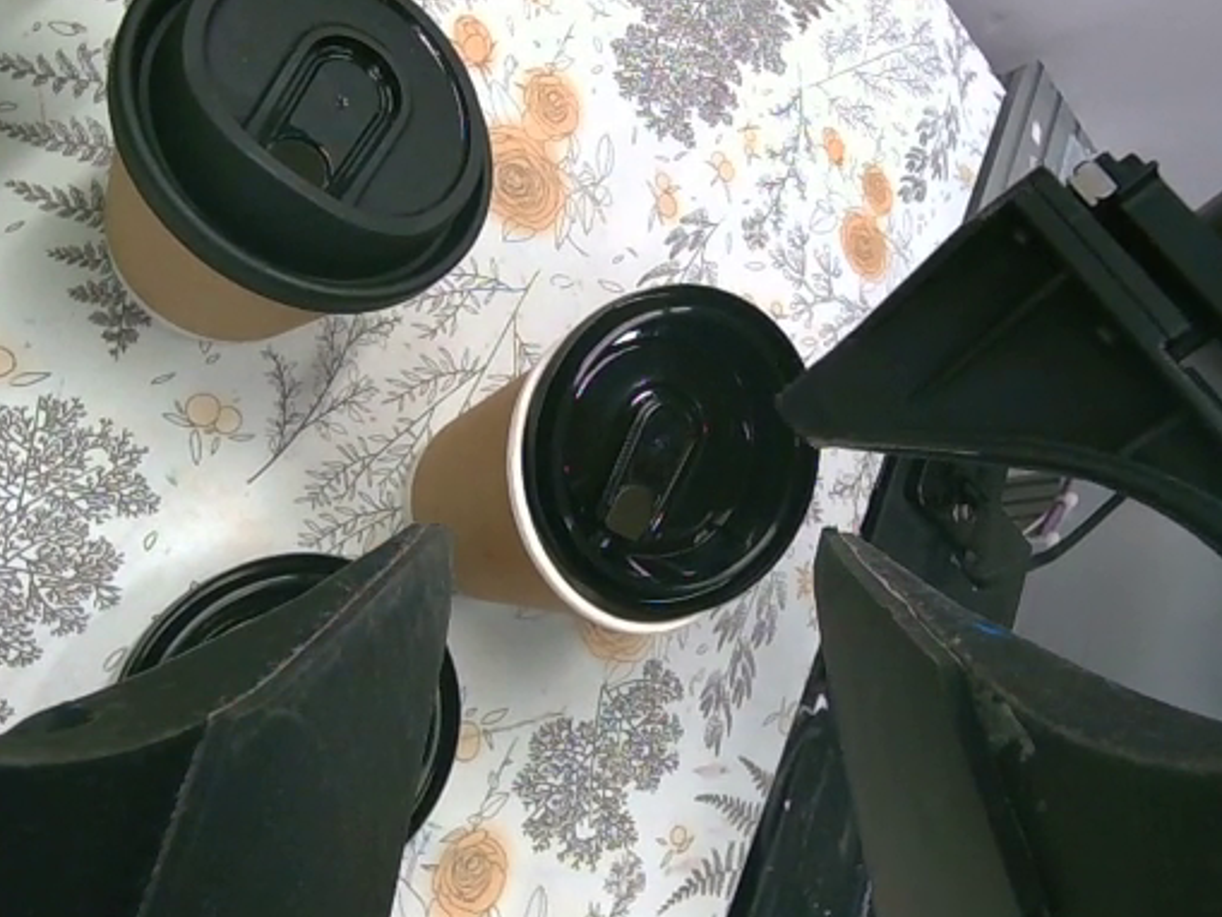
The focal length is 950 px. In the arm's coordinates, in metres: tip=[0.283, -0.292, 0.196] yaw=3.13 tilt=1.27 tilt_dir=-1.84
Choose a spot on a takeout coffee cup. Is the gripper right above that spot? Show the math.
Takeout coffee cup: pixel (301, 174)
Going straight down, the gripper lands at: (264, 627)
Gap right in the picture ≈ -0.038 m, ignoring height (the point only appears right of the landing spot because of the viewpoint)
Gap up in the picture ≈ 0.088 m
Picture right, in the arm's axes = (cos(yaw), sin(yaw)) = (cos(3.13), sin(3.13)) = (-1.000, 0.012)
Picture up, in the arm's axes = (-sin(yaw), cos(yaw)) = (-0.012, -1.000)
Move = gap right * picture right + gap up * picture up = -0.038 * (-1.000, 0.012) + 0.088 * (-0.012, -1.000) = (0.037, -0.088) m
Goal = tip + move = (0.283, -0.292) + (0.037, -0.088) = (0.320, -0.380) m
Length of the move = sqrt(0.037^2 + (-0.088)^2) = 0.095 m
Lined up (within 0.02 m)? 0.095 >= 0.02, so no
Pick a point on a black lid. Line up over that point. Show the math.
Black lid: pixel (668, 469)
Going straight down, the gripper lands at: (264, 627)
Gap right in the picture ≈ 0.072 m
Gap up in the picture ≈ 0.041 m
Picture right, in the arm's axes = (cos(yaw), sin(yaw)) = (cos(3.13), sin(3.13)) = (-1.000, 0.012)
Picture up, in the arm's axes = (-sin(yaw), cos(yaw)) = (-0.012, -1.000)
Move = gap right * picture right + gap up * picture up = 0.072 * (-1.000, 0.012) + 0.041 * (-0.012, -1.000) = (-0.072, -0.040) m
Goal = tip + move = (0.283, -0.292) + (-0.072, -0.040) = (0.211, -0.332) m
Length of the move = sqrt((-0.072)^2 + (-0.040)^2) = 0.082 m
Lined up to begin with (within 0.02 m)? 0.082 >= 0.02, so no
